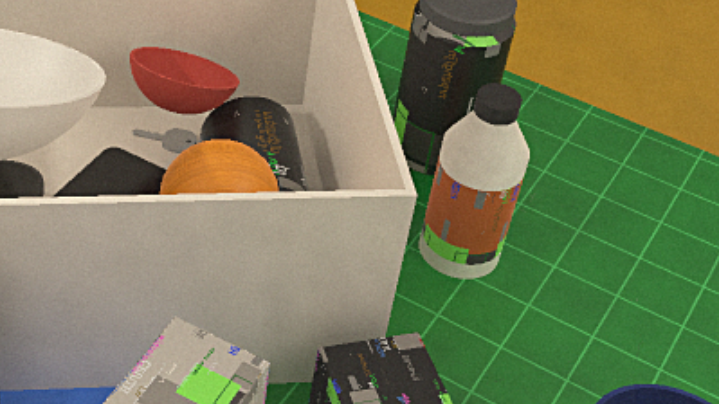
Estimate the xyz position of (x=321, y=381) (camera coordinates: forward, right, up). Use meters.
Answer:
(0.759, -0.024, -0.111)

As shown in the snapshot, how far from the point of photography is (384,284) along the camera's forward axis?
2.520 feet

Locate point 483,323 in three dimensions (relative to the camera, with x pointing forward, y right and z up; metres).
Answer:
(0.886, 0.087, -0.086)

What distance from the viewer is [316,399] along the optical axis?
77.6 centimetres

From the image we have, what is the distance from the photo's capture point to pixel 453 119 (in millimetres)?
949

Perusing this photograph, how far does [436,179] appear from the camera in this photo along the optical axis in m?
0.88

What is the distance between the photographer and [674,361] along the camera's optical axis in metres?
0.89

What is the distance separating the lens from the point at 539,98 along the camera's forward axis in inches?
43.00

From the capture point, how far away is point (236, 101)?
35.95 inches

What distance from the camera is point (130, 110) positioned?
100.1cm

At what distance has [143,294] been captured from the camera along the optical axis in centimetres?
73.7
